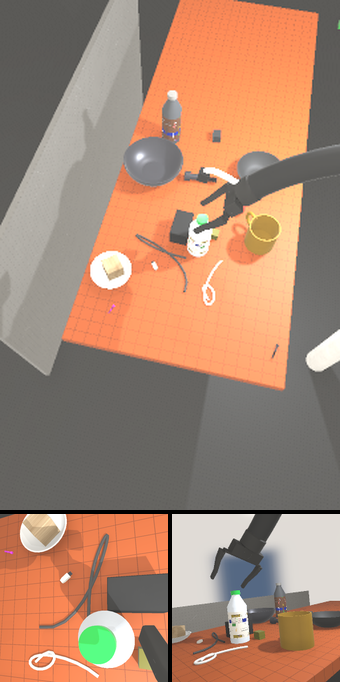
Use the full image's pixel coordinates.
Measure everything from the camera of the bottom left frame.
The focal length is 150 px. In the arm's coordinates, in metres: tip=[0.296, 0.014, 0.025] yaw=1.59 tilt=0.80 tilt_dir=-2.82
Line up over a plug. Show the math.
Plug: at (65, 577)
Going straight down, the gripper lands at: (84, 629)
Gap right in the image ≈ -0.069 m
Gap up in the image ≈ 0.098 m
Image right, in the arm's axes = (cos(yaw), sin(yaw)) = (cos(1.59), sin(1.59)) = (-0.019, 1.000)
Image up, in the arm's axes = (-sin(yaw), cos(yaw)) = (-1.000, -0.019)
Move = gap right * image right + gap up * image up = -0.069 * (-0.019, 1.000) + 0.098 * (-1.000, -0.019) = (-0.097, -0.071) m
Target = tip + move = (0.296, 0.014) + (-0.097, -0.071) = (0.199, -0.057) m
Distance to move = sqrt((-0.097)^2 + (-0.071)^2) = 0.120 m
Already lined up (within 0.02 m)? 0.120 >= 0.02, so no
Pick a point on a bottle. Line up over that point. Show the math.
Bottle: at (104, 641)
Going straight down, the gripper lands at: (84, 629)
Gap right in the image ≈ 0.023 m
Gap up in the image ≈ -0.007 m
Image right, in the arm's axes = (cos(yaw), sin(yaw)) = (cos(1.59), sin(1.59)) = (-0.019, 1.000)
Image up, in the arm's axes = (-sin(yaw), cos(yaw)) = (-1.000, -0.019)
Move = gap right * image right + gap up * image up = 0.023 * (-0.019, 1.000) + (-0.007) * (-1.000, -0.019) = (0.007, 0.023) m
Target = tip + move = (0.296, 0.014) + (0.007, 0.023) = (0.303, 0.037) m
Distance to move = sqrt(0.007^2 + 0.023^2) = 0.024 m
Already lined up (within 0.02 m)? 0.024 >= 0.02, so no
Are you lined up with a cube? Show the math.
Cube: at (41, 527)
Going straight down, the gripper lands at: (84, 629)
Gap right in the image ≈ -0.101 m
Gap up in the image ≈ 0.190 m
Image right, in the arm's axes = (cos(yaw), sin(yaw)) = (cos(1.59), sin(1.59)) = (-0.019, 1.000)
Image up, in the arm's axes = (-sin(yaw), cos(yaw)) = (-1.000, -0.019)
Move = gap right * image right + gap up * image up = -0.101 * (-0.019, 1.000) + 0.190 * (-1.000, -0.019) = (-0.188, -0.105) m
Target = tip + move = (0.296, 0.014) + (-0.188, -0.105) = (0.108, -0.091) m
Distance to move = sqrt((-0.188)^2 + (-0.105)^2) = 0.215 m
Lined up (within 0.02 m)? 0.215 >= 0.02, so no
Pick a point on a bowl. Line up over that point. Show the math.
Bowl: at (34, 542)
Going straight down, the gripper lands at: (84, 629)
Gap right in the image ≈ -0.147 m
Gap up in the image ≈ 0.192 m
Image right, in the arm's axes = (cos(yaw), sin(yaw)) = (cos(1.59), sin(1.59)) = (-0.019, 1.000)
Image up, in the arm's axes = (-sin(yaw), cos(yaw)) = (-1.000, -0.019)
Move = gap right * image right + gap up * image up = -0.147 * (-0.019, 1.000) + 0.192 * (-1.000, -0.019) = (-0.189, -0.151) m
Target = tip + move = (0.296, 0.014) + (-0.189, -0.151) = (0.107, -0.137) m
Distance to move = sqrt((-0.189)^2 + (-0.151)^2) = 0.242 m
Already lined up (within 0.02 m)? 0.242 >= 0.02, so no
